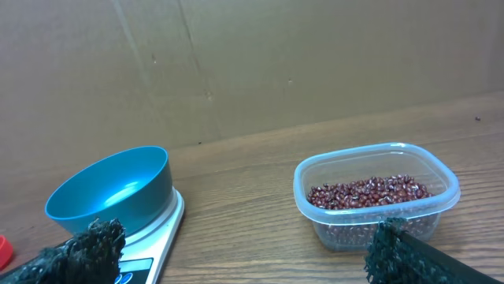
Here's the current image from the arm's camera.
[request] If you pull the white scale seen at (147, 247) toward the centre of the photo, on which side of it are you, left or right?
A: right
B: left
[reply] A
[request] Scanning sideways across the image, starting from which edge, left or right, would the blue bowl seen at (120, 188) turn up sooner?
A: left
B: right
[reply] A
